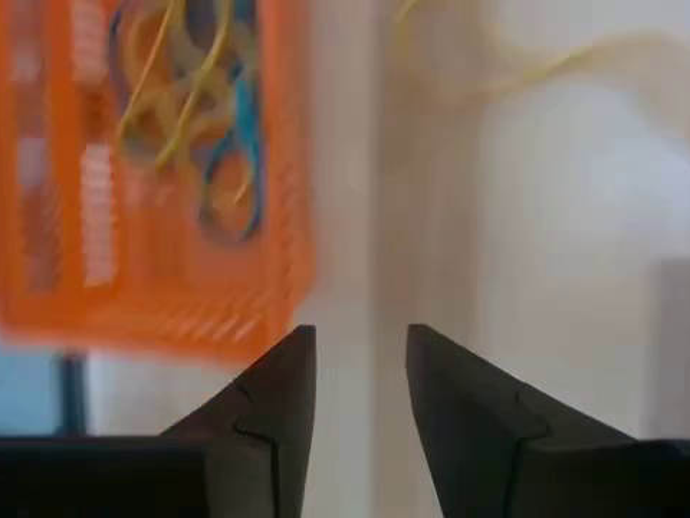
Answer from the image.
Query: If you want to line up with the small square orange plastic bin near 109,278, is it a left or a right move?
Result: It's left for the small square orange plastic bin near 109,278.
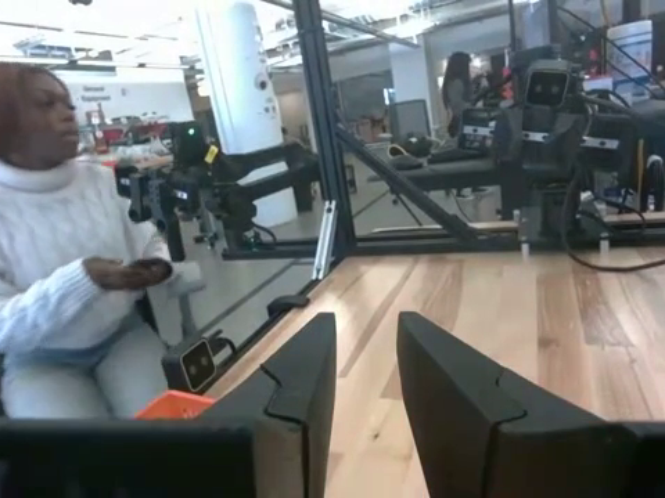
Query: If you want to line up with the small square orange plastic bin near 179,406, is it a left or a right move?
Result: It's left for the small square orange plastic bin near 179,406.
